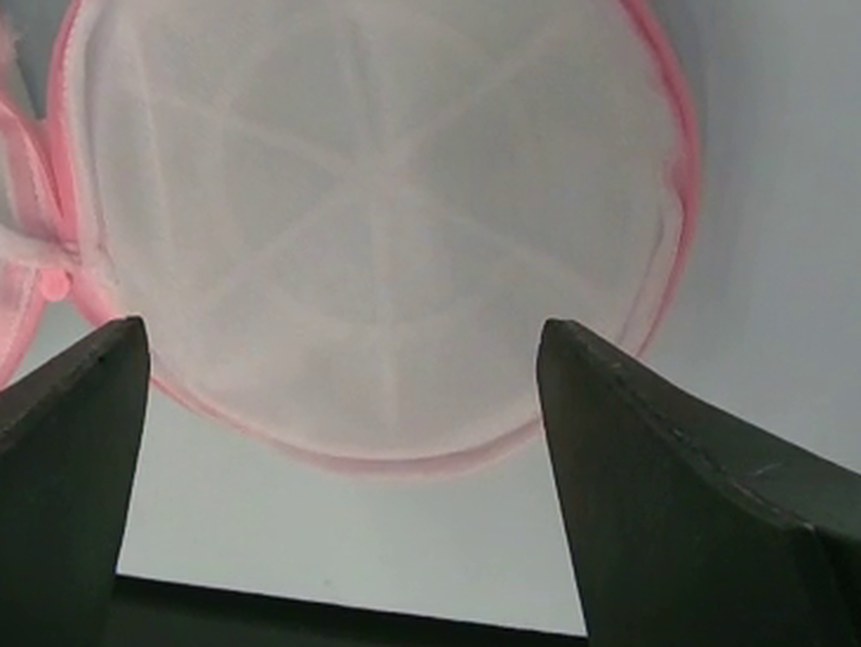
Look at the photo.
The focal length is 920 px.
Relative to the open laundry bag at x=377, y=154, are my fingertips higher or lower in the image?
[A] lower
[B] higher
[A] lower
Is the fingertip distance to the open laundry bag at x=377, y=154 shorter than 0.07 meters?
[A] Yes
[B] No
[B] No
